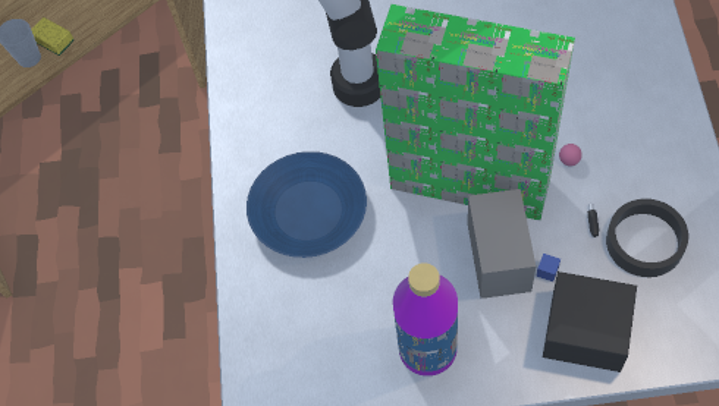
The photo places pixel 413,273 at a depth of 0.975 m.
Measured from the camera, the plate at 305,204 is 1.241 m away.
The range from the camera to pixel 257,227 is 1.213 m.
